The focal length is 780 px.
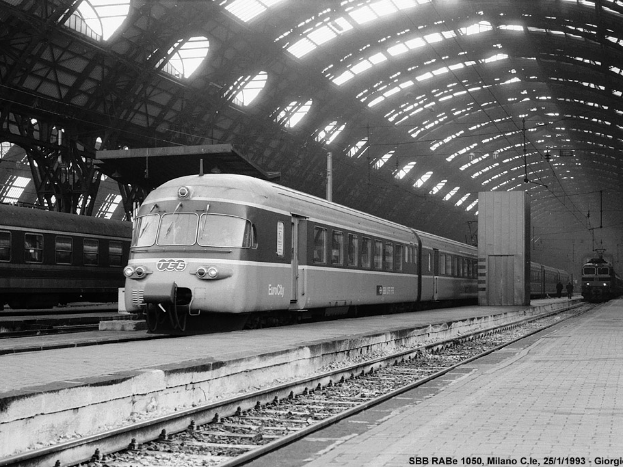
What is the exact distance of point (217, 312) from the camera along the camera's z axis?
1498cm

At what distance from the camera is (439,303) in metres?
35.4

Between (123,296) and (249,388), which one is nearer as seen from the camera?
(249,388)

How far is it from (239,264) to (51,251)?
11410 millimetres

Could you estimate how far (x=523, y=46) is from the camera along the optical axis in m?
47.9

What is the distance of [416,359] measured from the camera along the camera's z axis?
1570 cm

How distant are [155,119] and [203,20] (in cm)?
676

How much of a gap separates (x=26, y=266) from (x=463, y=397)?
16835 mm

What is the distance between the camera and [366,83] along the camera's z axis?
51036 mm

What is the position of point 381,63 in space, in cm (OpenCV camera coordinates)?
(440, -1074, 4941)

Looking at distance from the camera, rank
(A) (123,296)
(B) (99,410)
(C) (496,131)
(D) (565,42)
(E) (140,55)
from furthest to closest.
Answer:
(C) (496,131), (D) (565,42), (E) (140,55), (A) (123,296), (B) (99,410)

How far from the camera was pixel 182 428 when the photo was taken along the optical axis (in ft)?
26.0

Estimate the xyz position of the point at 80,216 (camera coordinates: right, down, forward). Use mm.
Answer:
(-7708, -570, 26115)

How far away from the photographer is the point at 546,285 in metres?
65.2

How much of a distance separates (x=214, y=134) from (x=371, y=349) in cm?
3278

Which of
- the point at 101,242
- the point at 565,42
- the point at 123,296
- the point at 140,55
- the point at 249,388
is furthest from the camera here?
the point at 565,42

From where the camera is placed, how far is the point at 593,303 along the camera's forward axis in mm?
62217

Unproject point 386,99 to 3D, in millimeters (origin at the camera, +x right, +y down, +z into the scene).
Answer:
(5317, -9473, 55382)

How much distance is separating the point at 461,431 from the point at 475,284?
108 ft

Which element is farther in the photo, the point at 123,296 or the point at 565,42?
the point at 565,42

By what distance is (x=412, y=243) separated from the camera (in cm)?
2783

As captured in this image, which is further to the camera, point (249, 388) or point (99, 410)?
point (249, 388)

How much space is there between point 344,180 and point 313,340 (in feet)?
155
